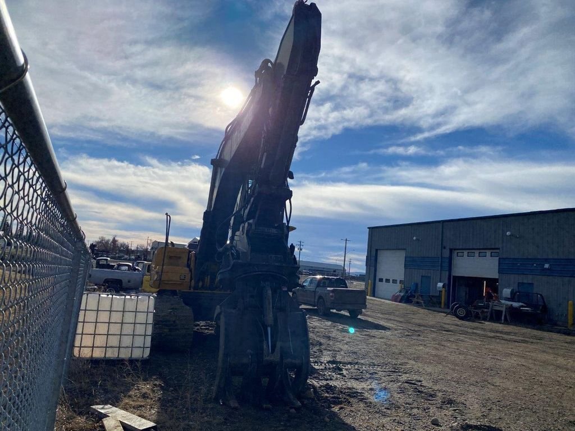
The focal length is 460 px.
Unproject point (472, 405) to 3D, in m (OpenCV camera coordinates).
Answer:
(2.98, 3.06, 7.40)

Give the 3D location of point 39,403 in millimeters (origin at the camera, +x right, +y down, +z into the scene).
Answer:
(-1524, 1152, 2818)

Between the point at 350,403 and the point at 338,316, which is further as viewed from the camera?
the point at 338,316

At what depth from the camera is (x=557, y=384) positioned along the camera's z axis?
369 inches

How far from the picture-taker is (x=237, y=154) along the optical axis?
9.73 m

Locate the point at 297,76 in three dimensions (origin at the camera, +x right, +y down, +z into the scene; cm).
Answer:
(16, -220, 723)

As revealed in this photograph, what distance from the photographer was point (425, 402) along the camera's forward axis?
7.43 meters

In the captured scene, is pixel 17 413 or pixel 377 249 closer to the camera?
pixel 17 413

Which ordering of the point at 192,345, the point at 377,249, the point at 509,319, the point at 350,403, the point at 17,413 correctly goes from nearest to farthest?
the point at 17,413 → the point at 350,403 → the point at 192,345 → the point at 509,319 → the point at 377,249

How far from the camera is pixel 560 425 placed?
6.74 m

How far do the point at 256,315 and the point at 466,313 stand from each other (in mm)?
19257

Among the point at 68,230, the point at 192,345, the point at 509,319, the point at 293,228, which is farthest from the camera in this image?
the point at 509,319

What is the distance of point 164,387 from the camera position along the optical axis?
7.27 m

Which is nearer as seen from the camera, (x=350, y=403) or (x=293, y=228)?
(x=350, y=403)

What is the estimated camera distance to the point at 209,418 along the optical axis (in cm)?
599

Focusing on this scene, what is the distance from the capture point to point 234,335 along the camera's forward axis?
680 cm

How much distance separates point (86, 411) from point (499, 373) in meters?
8.35

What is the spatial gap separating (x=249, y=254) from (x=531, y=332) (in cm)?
1710

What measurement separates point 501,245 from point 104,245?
53.1m

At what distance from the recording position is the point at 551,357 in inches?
520

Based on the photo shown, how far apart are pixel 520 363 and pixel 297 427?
7.96 m

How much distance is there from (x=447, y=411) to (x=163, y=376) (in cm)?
469

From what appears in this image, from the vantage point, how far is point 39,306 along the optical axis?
2176mm
